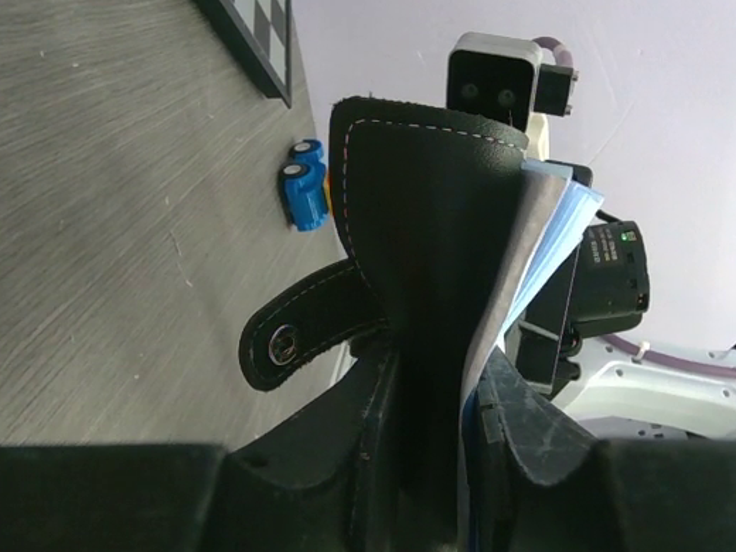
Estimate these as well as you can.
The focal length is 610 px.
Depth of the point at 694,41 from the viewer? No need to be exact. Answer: 64 cm.
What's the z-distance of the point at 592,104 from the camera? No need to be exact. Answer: 68 cm.
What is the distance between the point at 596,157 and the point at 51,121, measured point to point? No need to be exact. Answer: 60 cm.
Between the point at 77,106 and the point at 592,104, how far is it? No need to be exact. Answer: 57 cm.
